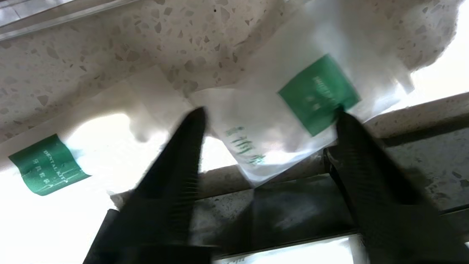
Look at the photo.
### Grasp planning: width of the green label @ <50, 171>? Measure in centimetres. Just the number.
2.7

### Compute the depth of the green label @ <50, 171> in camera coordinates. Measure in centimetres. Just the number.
13.2

